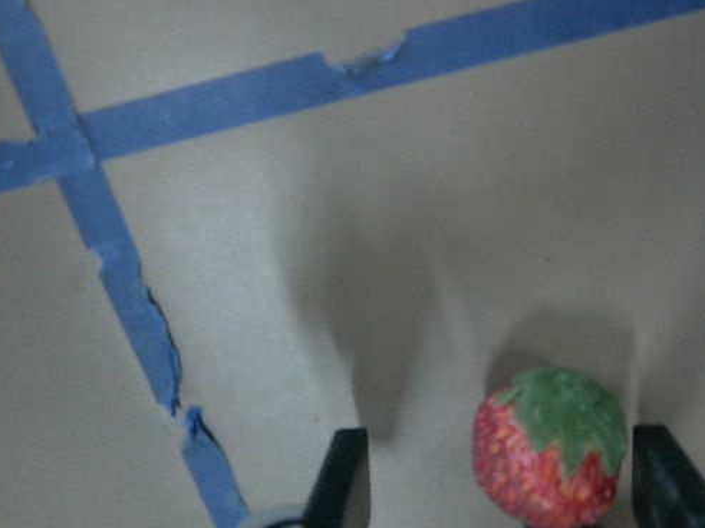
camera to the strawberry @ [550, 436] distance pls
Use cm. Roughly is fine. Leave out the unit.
13
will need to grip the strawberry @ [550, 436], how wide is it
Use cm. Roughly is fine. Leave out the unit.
3
